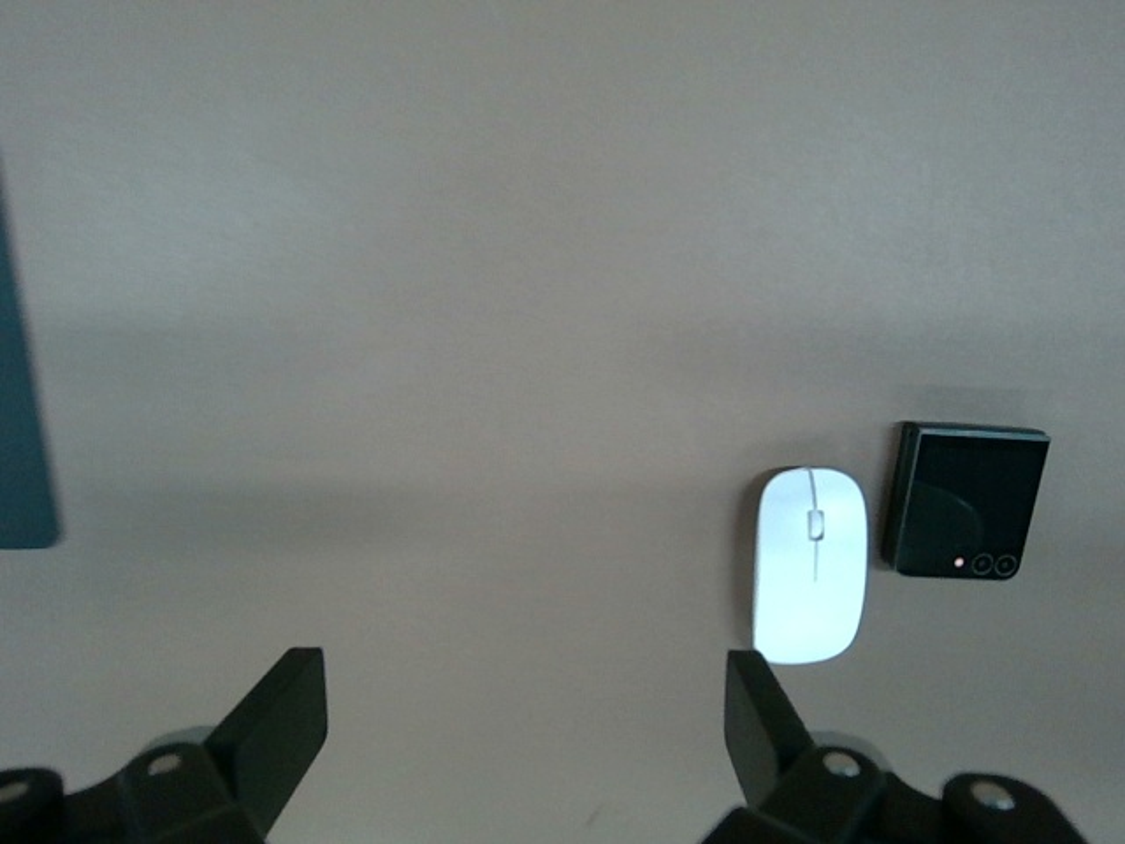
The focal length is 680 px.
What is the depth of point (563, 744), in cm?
39.3
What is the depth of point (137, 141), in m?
0.316
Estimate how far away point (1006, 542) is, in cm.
36.6
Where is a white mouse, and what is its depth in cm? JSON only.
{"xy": [811, 561], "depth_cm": 35.1}
